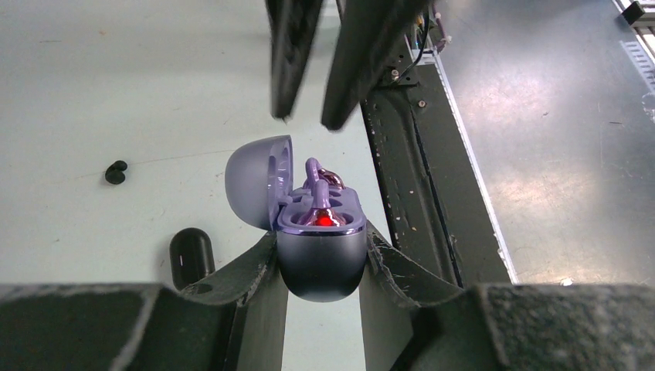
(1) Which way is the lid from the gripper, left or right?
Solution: left
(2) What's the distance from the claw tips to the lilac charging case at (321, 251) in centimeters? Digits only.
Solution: 5.8
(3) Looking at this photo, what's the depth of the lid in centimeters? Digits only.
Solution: 9.5
